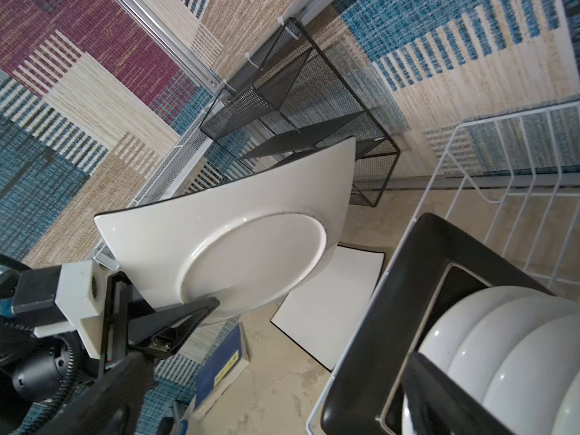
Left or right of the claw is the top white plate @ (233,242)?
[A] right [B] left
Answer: [B] left
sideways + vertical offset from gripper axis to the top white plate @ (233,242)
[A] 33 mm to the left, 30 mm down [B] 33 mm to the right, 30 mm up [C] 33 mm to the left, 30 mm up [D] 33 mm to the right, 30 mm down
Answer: [A] 33 mm to the left, 30 mm down
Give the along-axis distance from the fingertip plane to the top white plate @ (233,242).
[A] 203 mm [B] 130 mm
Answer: [B] 130 mm
